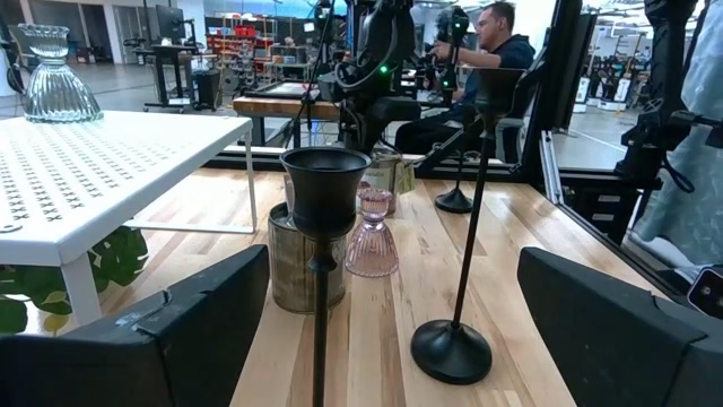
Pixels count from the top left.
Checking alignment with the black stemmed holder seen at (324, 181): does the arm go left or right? left
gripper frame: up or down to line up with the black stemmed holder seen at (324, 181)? up
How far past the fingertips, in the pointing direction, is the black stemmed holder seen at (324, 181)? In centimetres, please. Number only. 2.1
